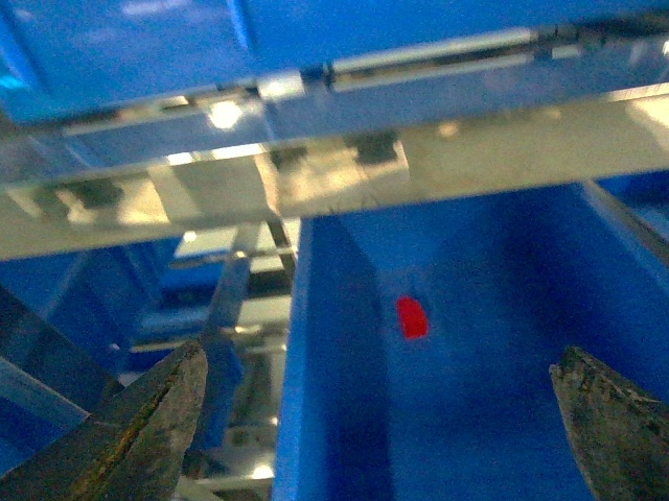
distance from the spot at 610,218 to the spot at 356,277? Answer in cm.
About 34.1 centimeters.
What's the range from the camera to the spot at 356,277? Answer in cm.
About 64.7 centimeters.
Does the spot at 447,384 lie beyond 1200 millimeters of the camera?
No.
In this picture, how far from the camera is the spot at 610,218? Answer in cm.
About 44.3 centimeters.
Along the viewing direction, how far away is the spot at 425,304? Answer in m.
About 0.619 meters.
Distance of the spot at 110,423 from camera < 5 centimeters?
No.
